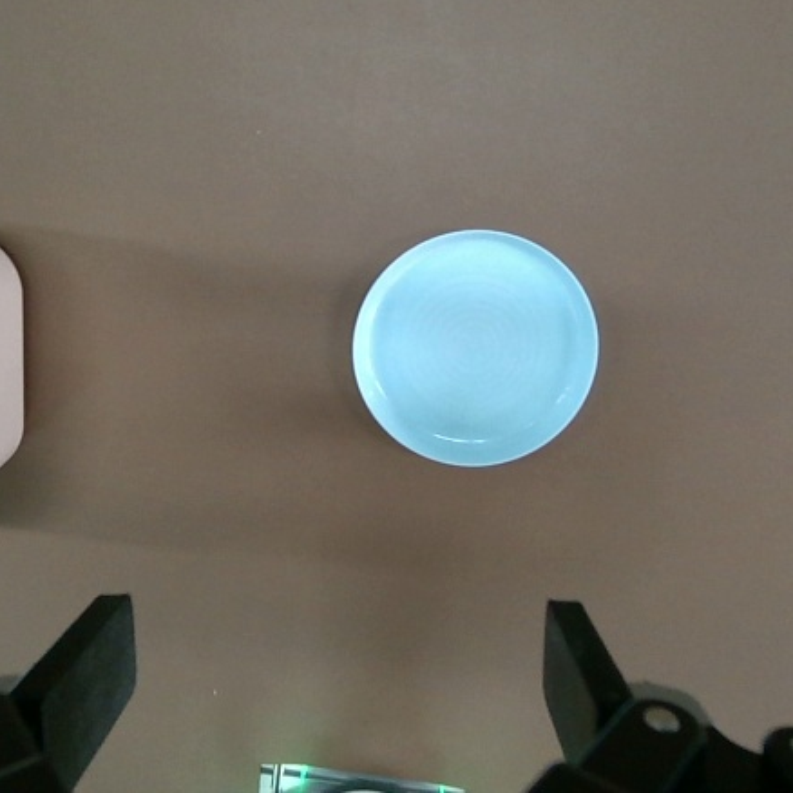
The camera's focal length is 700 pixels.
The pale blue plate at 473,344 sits 0.39 meters from the gripper's fingertips.
